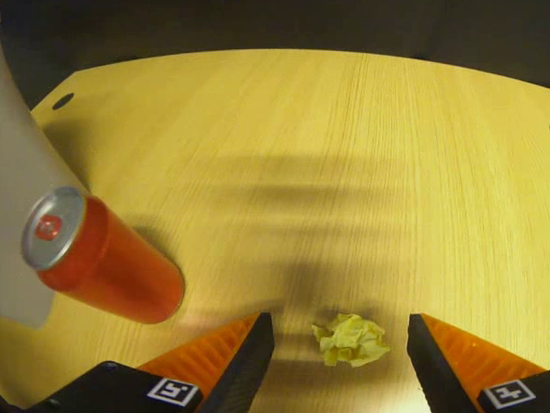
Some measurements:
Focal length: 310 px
I want to know how far pixel (191, 260) is from the camera.
I'd estimate 192 mm.
Report the depth value at pixel (248, 95).
I'd say 292 mm.
What depth would a depth sensor at the camera report for pixel (197, 188)?
226 mm from the camera.
What distance separates pixel (307, 392) from the camera?
Approximately 135 mm.
Taking depth into account, what's the distance between pixel (197, 188) and pixel (307, 392)?
About 176 mm apart.
Along the viewing direction, how far away is pixel (161, 375)?
It's about 90 mm away.
